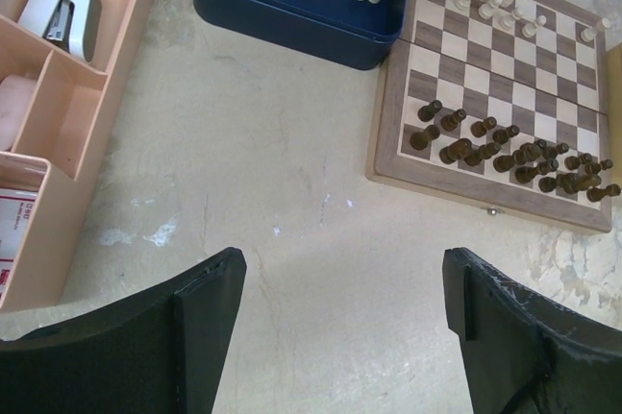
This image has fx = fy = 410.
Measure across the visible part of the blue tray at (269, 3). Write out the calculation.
Real size ≈ 18.9 cm
Edges: (196, 11), (403, 11)
Size in pixels = 403 − 196 = 207 px
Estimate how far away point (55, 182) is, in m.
0.239
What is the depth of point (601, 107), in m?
0.497
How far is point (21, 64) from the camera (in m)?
0.275
